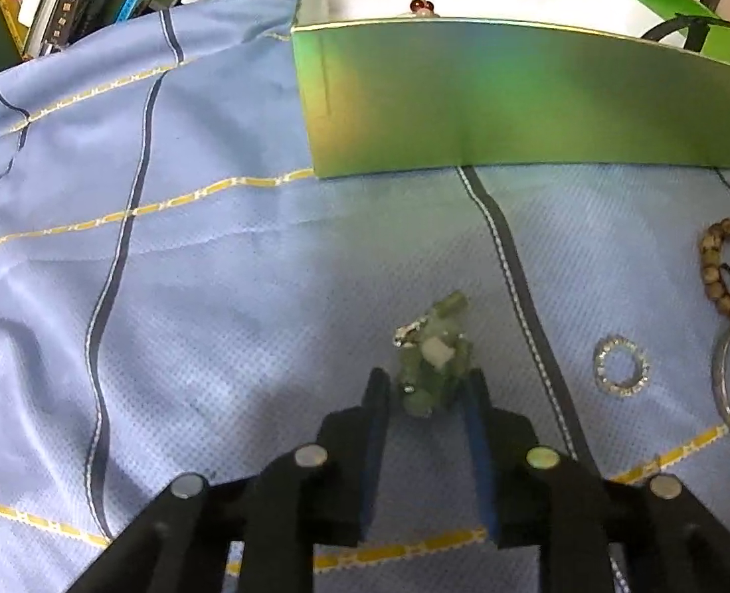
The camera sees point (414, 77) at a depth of 13.1 cm.
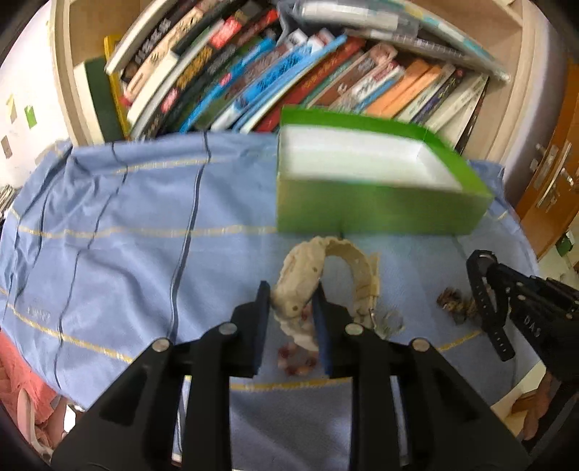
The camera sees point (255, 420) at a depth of 11.7 cm.
